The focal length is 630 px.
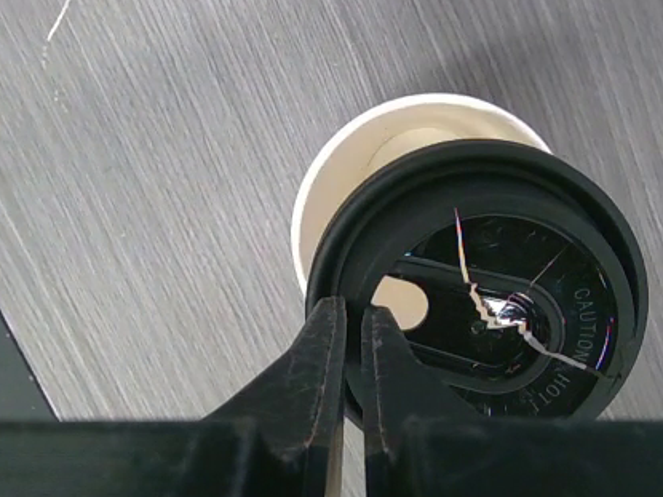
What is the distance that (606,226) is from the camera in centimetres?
15.0

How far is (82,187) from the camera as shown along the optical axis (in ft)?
1.05

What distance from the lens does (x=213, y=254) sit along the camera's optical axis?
319 mm

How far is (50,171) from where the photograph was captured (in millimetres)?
320

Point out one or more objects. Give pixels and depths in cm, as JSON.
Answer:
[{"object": "round black sip lid", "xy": [491, 283], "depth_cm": 14.8}]

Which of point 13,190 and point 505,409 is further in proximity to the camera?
point 13,190

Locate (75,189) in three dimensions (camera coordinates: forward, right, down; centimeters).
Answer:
(32.0, -12.8, -3.0)

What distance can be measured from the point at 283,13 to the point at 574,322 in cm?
20.3

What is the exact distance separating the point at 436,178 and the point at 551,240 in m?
0.03

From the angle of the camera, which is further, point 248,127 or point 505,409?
point 248,127

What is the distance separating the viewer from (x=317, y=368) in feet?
0.33

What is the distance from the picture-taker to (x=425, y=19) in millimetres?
279

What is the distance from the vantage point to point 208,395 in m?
0.34

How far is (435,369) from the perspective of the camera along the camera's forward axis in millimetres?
153

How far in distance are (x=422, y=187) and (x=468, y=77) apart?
0.495ft

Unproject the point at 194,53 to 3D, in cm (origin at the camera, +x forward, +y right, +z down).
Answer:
(29.6, -6.4, -9.2)

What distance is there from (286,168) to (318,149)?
0.059ft

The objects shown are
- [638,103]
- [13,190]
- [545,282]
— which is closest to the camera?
[545,282]
